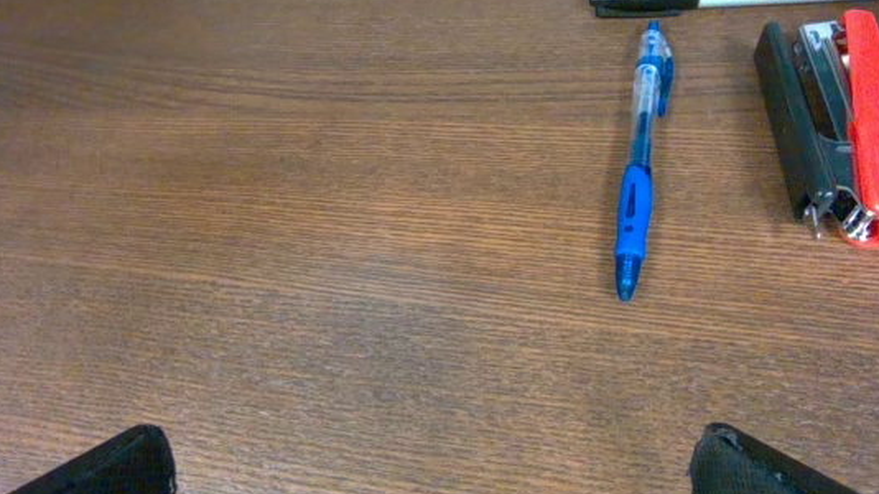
Query: If someone looks at a mirrored copy of this photo, which side, left or right, should they search for the stapler?
Result: left
Query: If a hand at the photo's centre reaches for the stapler, does it go left or right?
Result: right
